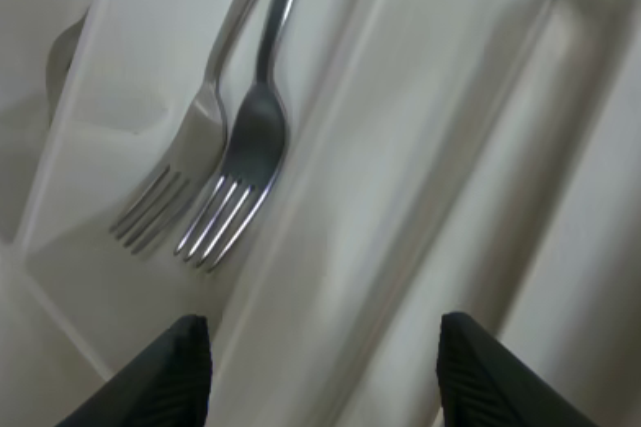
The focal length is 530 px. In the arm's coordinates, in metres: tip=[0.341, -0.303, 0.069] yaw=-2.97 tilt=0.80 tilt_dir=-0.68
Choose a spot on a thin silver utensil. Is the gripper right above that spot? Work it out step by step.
Thin silver utensil: at (252, 161)
Where the gripper would land: (459, 297)
Error right in the picture ≈ -0.075 m
Error up in the picture ≈ 0.042 m
Picture right, in the arm's axes = (cos(yaw), sin(yaw)) = (cos(-2.97), sin(-2.97)) = (-0.985, -0.171)
Picture up, in the arm's axes = (-sin(yaw), cos(yaw)) = (0.171, -0.985)
Move = error right × picture right + error up × picture up = -0.075 × (-0.985, -0.171) + 0.042 × (0.171, -0.985) = (0.081, -0.029) m
Goal = tip + move = (0.341, -0.303) + (0.081, -0.029) = (0.422, -0.332) m
Distance to move = √(0.081² + (-0.029)²) = 0.086 m
Lined up (within 0.02 m)? 0.086 ≥ 0.02, so no
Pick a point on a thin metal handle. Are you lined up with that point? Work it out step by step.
Thin metal handle: at (267, 61)
Where the gripper would land: (459, 297)
Error right in the picture ≈ -0.068 m
Error up in the picture ≈ 0.078 m
Picture right, in the arm's axes = (cos(yaw), sin(yaw)) = (cos(-2.97), sin(-2.97)) = (-0.985, -0.171)
Picture up, in the arm's axes = (-sin(yaw), cos(yaw)) = (0.171, -0.985)
Move = error right × picture right + error up × picture up = -0.068 × (-0.985, -0.171) + 0.078 × (0.171, -0.985) = (0.080, -0.065) m
Goal = tip + move = (0.341, -0.303) + (0.080, -0.065) = (0.421, -0.368) m
Distance to move = √(0.080² + (-0.065)²) = 0.103 m
Lined up (within 0.02 m)? 0.103 ≥ 0.02, so no
